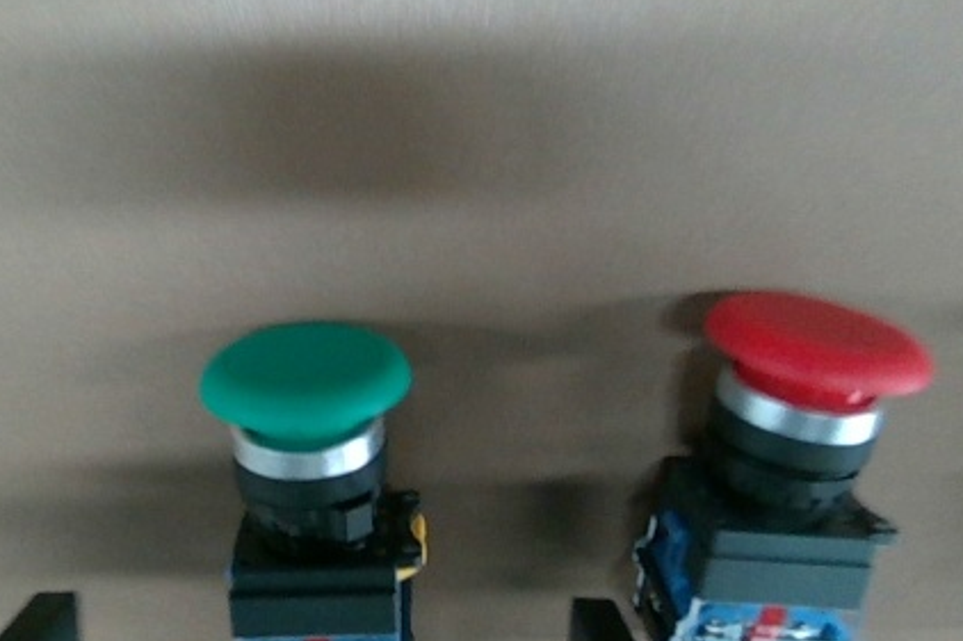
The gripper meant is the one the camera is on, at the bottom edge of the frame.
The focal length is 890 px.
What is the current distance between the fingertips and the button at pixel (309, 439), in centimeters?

Approximately 3.6 centimeters.

